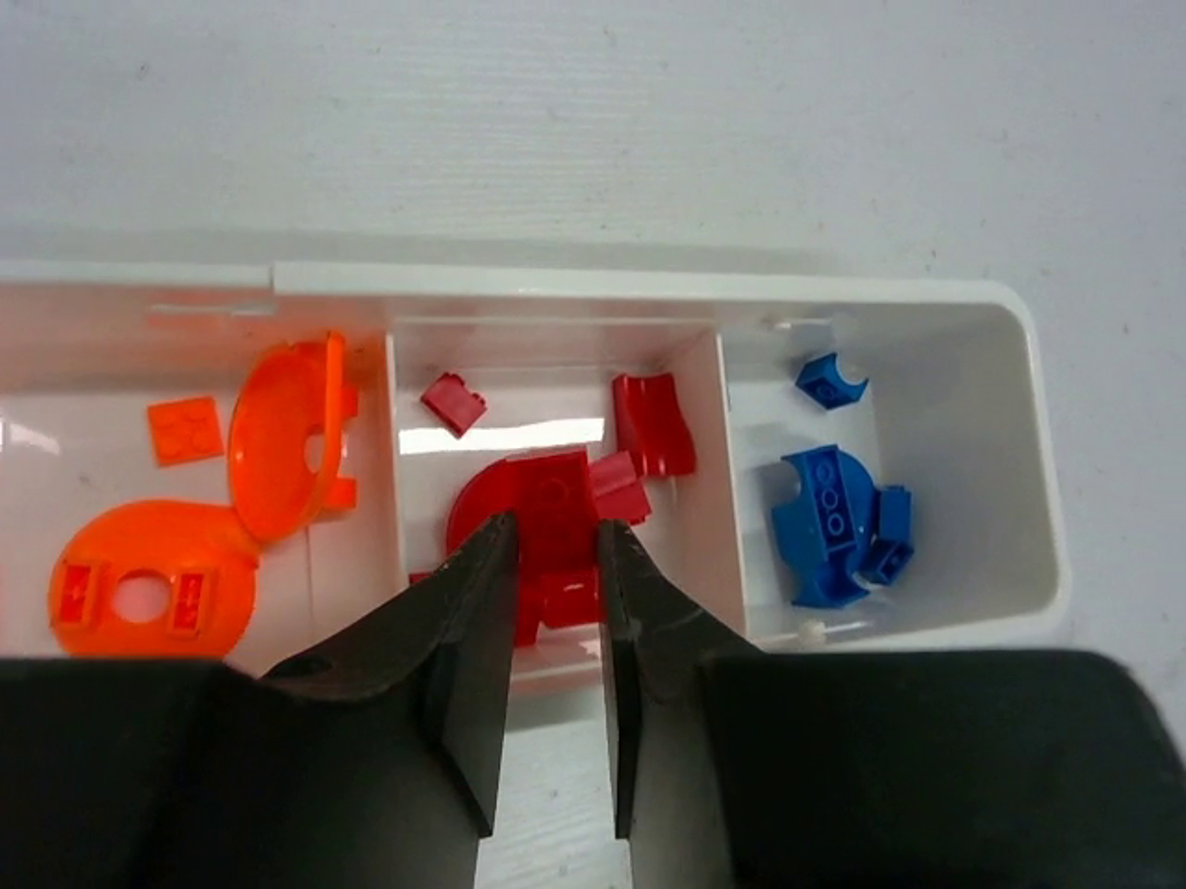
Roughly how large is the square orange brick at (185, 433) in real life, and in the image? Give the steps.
True size ≈ 1.6 cm
Edges: (179, 401), (191, 461)
Size in the image = √((191 − 179)² + (461 − 401)²) = 61 px
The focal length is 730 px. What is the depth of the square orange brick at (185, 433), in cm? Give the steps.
Distance from the camera = focal length × true size / size in the image = 730 × 1.6 / 61 = 19.1 cm
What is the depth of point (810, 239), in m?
0.261
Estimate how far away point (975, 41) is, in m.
0.298
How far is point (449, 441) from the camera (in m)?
0.209
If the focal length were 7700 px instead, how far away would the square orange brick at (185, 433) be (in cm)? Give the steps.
Distance from the camera = focal length × true size / size in the image = 7700 × 1.6 / 61 = 202.0 cm
